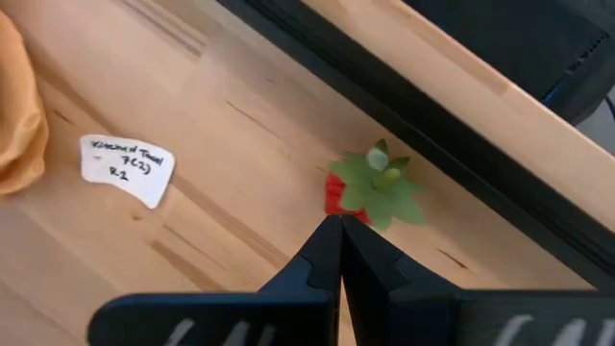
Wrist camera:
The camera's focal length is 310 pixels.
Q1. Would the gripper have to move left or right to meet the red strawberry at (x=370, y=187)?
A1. right

